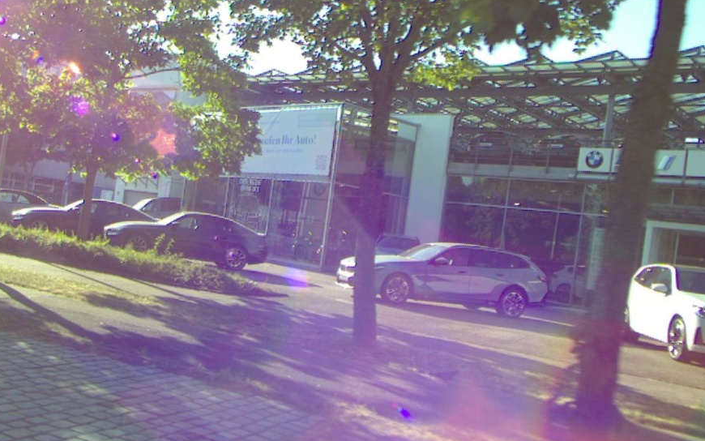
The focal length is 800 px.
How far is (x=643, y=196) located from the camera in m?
4.46

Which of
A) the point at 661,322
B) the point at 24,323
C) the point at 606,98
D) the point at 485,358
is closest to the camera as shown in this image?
the point at 24,323

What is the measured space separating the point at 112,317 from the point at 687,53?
7.55 metres

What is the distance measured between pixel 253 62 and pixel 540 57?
22.3 feet

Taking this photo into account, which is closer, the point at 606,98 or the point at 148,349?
the point at 148,349

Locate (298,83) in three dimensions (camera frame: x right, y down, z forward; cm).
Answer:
(-260, -610, 3736)

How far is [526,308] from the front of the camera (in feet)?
65.7

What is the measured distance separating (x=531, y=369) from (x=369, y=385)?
151 inches

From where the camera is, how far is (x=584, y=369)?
4.36 metres

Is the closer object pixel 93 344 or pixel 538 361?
pixel 93 344

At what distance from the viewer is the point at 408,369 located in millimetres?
9627

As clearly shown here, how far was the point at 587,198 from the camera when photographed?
29.0 metres

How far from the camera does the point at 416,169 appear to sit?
1275 inches

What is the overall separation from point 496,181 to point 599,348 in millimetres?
28275

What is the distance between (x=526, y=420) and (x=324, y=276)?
60.0 ft

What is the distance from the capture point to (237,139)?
1677 centimetres

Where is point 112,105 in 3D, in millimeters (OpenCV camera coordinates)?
(-5224, -2420, 16831)

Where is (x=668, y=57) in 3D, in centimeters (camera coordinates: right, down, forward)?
(157, -80, 450)

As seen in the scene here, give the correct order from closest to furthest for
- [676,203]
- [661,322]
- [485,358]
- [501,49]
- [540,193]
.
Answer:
[501,49]
[485,358]
[661,322]
[676,203]
[540,193]

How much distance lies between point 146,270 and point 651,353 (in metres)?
9.80

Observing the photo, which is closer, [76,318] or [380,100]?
[76,318]

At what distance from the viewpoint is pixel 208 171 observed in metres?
17.2

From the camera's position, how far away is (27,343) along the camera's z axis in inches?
307
